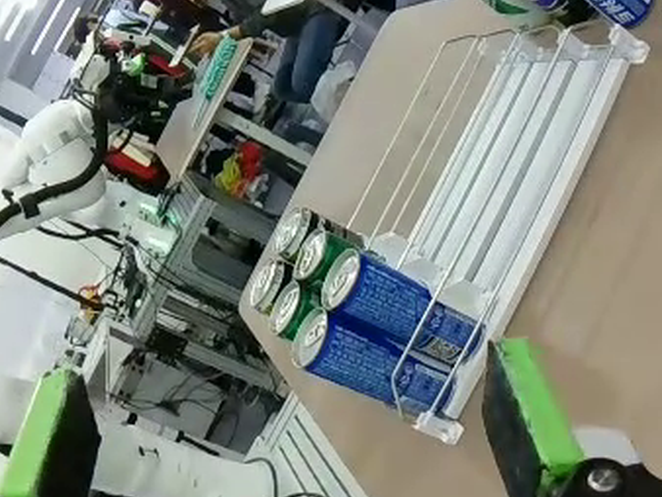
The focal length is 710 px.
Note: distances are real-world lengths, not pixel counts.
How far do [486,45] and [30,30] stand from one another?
15.371 ft

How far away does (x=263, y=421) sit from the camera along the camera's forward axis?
309.6 cm

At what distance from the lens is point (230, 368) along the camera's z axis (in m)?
2.937

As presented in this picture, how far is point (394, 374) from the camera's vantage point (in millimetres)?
558

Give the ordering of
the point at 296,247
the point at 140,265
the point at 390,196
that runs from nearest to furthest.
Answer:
1. the point at 296,247
2. the point at 390,196
3. the point at 140,265

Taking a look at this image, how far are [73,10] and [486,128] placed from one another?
15.742ft

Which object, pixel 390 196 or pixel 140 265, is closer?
pixel 390 196

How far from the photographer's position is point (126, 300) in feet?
9.323

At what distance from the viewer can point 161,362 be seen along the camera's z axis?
318.3cm

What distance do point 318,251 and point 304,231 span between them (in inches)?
2.00

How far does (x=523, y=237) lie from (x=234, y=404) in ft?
9.619

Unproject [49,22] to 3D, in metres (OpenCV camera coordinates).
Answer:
(-2.040, -1.608, 4.704)

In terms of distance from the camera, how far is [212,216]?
2.941 meters

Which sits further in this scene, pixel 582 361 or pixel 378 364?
pixel 378 364

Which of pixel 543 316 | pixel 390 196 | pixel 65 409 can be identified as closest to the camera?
pixel 65 409

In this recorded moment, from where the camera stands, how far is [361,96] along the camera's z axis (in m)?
1.137

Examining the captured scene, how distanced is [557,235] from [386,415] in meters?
0.243

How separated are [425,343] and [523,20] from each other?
37.5cm

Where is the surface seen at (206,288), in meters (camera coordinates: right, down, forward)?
(-0.505, 0.168, 2.882)

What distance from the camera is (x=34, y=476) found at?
0.112m

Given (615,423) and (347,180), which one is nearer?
(615,423)

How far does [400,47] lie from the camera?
1.085 metres

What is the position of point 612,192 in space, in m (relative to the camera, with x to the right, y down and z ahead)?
(0.223, -0.041, 0.535)
